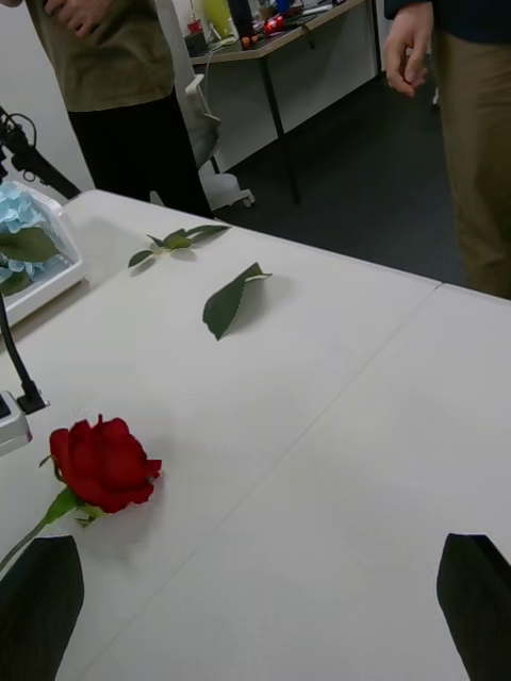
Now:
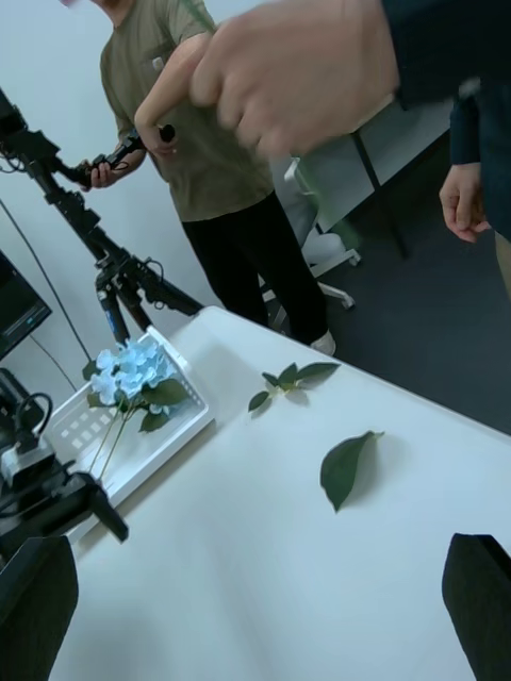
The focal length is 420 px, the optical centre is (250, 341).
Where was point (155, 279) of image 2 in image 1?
[25, 141]
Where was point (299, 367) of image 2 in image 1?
[187, 229]
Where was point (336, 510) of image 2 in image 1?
[218, 338]
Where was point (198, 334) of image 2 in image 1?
[75, 212]
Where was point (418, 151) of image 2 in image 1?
[319, 109]
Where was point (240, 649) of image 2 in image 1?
hidden
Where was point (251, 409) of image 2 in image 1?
[131, 265]
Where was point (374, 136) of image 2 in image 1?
[279, 82]
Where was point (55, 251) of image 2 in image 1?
out of view
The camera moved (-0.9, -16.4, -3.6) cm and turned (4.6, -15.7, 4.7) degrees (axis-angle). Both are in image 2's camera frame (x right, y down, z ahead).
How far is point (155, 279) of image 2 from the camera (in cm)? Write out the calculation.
In image 1: (25, 141)
Lens distortion: small
With the camera's turn undone = (25, 141) rotated by (-4.6, 15.7, -4.7) degrees = (150, 210)
Shift in y = 210 - 279 = -69 px
Pixels from centre = 210 - 341 = -131 px
Depth = (focal length · move down - pixels from centre · move ahead) / shift = (420 · (-16.4) - (-131) · (-3.6)) / (-69) = (-6888 - 471.6) / (-69) = -7359.6 / (-69) = 106.7 cm
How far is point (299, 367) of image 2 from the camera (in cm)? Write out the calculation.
In image 1: (187, 229)
Lens distortion: small
With the camera's turn undone = (187, 229) rotated by (-4.6, 15.7, -4.7) degrees = (295, 266)
Shift in y = 266 - 367 = -101 px
Pixels from centre = 266 - 341 = -75 px
Depth = (focal length · move down - pixels from centre · move ahead) / shift = (420 · (-16.4) - (-75) · (-3.6)) / (-101) = (-6888 - 270) / (-101) = -7158 / (-101) = 70.9 cm
